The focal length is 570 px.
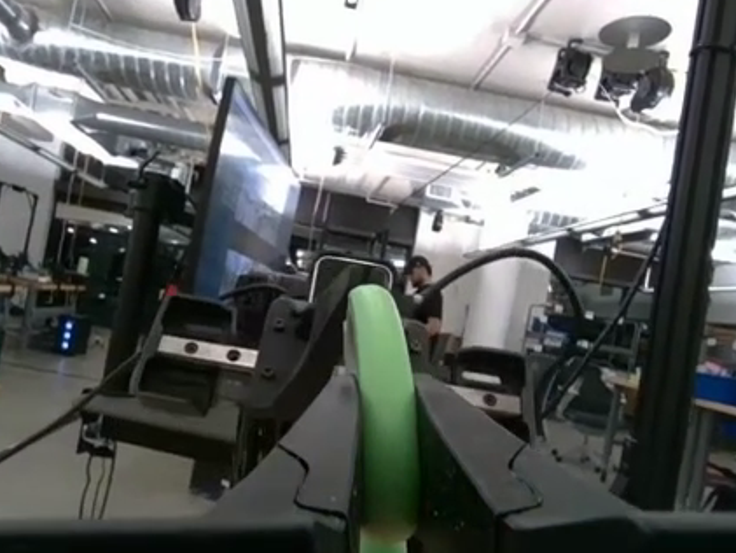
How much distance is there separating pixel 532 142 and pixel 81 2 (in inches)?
140.08

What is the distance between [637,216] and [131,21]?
4.505m

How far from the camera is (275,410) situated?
22.4 centimetres

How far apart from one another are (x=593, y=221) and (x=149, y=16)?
4.124 metres

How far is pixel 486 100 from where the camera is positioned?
14.535 ft

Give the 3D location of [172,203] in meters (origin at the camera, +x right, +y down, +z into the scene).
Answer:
(-0.350, -0.129, 0.987)

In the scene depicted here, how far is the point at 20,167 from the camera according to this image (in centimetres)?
545.6

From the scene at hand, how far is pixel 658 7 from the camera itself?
333.0cm

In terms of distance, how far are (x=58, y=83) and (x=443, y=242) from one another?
392.4 cm

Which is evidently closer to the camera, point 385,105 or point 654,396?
point 654,396

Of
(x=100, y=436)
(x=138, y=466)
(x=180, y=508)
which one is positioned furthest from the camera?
(x=138, y=466)

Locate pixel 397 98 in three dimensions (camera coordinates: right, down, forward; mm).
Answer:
(213, -1340, 4356)

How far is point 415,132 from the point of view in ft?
14.931

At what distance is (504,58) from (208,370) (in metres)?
4.196

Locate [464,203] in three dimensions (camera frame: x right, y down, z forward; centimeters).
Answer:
(96.4, -73.6, 590.3)

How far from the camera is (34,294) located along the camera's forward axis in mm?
5362

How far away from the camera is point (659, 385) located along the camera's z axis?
20.85 inches

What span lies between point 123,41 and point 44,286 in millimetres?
2472

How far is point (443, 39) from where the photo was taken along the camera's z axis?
3.890 meters

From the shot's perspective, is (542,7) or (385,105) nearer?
(542,7)

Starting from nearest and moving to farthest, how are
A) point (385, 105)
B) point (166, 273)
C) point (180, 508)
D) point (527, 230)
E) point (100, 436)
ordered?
point (100, 436)
point (166, 273)
point (180, 508)
point (385, 105)
point (527, 230)

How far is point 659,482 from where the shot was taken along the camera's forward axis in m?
0.518
